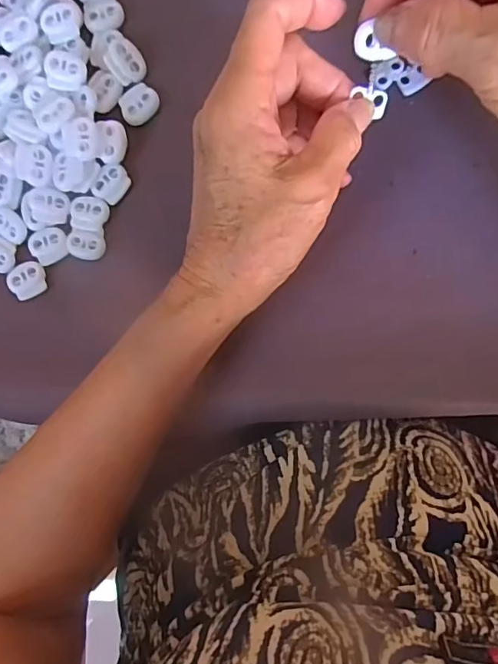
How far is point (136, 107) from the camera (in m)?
0.282
